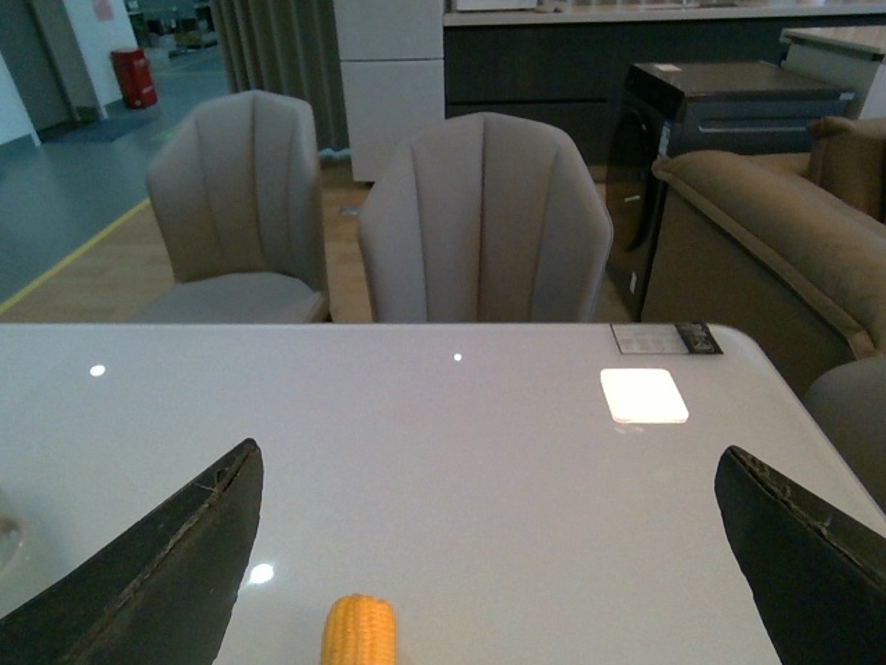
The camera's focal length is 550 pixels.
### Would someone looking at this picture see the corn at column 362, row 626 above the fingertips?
No.

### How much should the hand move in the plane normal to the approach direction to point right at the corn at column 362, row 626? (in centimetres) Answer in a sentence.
Aligning the claw with the corn at column 362, row 626 in the end effector's frame takes 6.2cm to the left and 27.5cm down.

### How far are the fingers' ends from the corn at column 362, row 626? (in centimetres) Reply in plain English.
Straight-line range from the fingertips to the corn at column 362, row 626: 31.6cm.

